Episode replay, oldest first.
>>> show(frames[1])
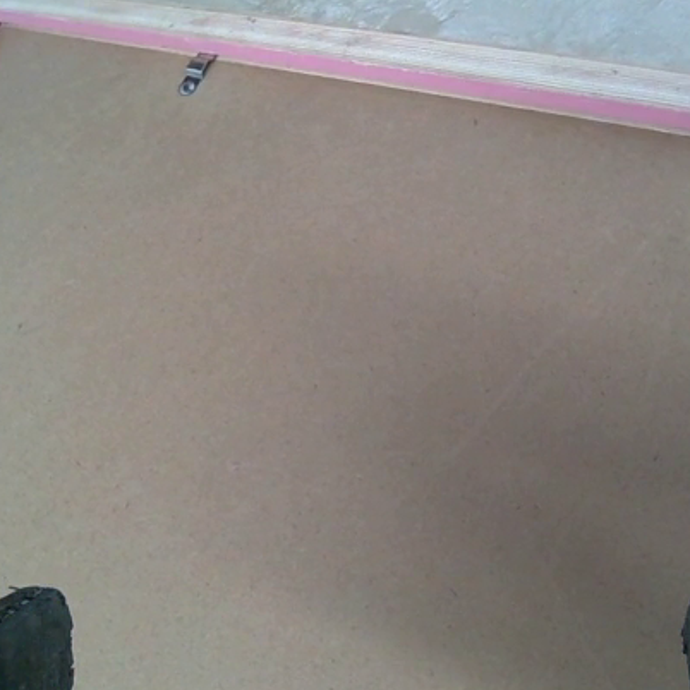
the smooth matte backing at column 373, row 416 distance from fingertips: 106 mm
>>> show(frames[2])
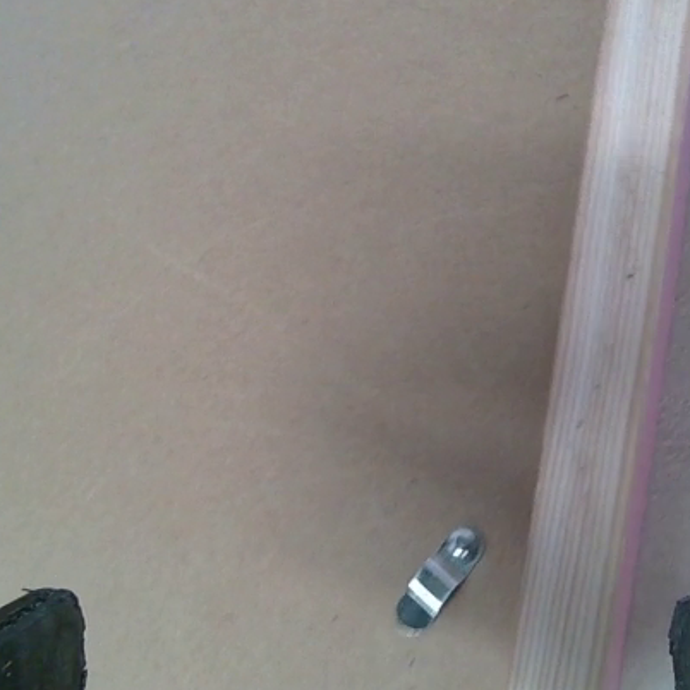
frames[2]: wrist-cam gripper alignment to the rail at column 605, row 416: 41 mm to the right, 15 mm up
